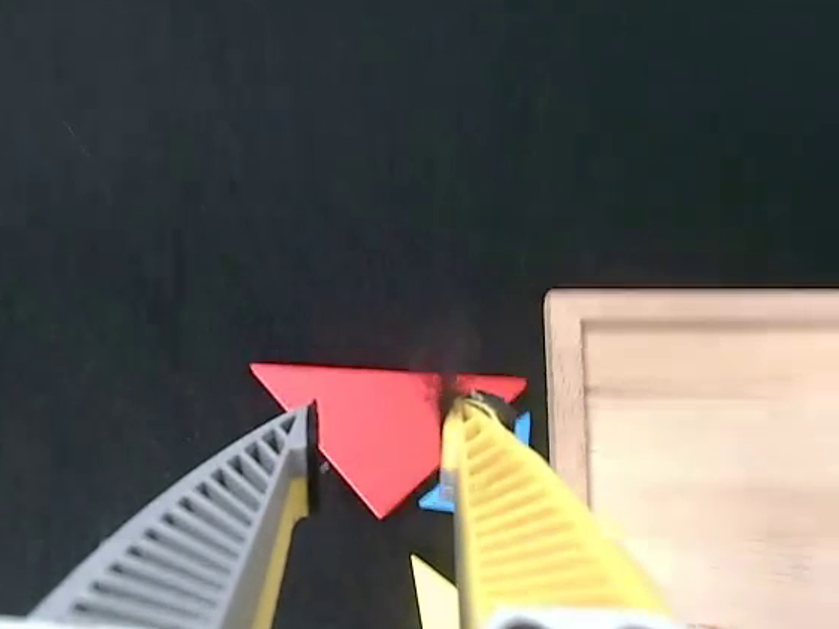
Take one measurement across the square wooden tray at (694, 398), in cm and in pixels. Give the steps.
Real size: about 10.8 cm
Edges: (691, 290), (691, 628)
Size in the image = 628 - 290 = 338 px
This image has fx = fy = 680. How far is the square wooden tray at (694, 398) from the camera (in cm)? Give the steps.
Distance = focal length * real size / size in the image = 680 * 10.8 / 338 = 21.7 cm
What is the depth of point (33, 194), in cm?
25.4
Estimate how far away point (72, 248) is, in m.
0.25
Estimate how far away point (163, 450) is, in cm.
23.3
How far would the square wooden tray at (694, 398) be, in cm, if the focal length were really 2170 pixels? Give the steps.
Distance = focal length * real size / size in the image = 2170 * 10.8 / 338 = 69.3 cm
